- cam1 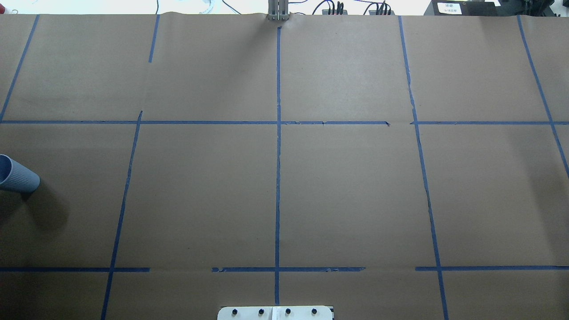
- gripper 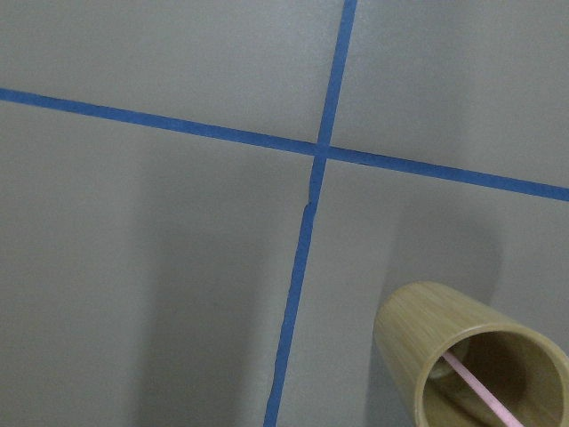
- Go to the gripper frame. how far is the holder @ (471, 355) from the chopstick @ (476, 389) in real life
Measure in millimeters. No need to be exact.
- approx. 67 mm
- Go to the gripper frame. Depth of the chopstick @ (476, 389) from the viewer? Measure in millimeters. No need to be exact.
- approx. 230 mm
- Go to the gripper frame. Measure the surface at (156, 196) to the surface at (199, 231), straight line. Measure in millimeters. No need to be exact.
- approx. 46 mm
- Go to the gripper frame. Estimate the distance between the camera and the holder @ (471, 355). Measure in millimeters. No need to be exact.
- approx. 293 mm
